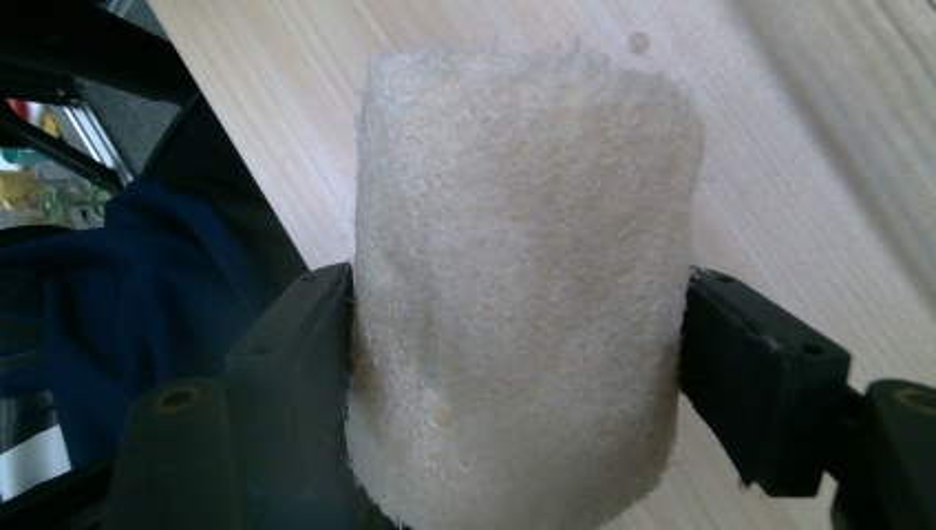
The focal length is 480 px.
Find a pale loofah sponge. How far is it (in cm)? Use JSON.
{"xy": [530, 151], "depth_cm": 6.6}
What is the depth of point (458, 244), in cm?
7.0
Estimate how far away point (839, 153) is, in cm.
13.1
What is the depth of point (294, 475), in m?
0.07
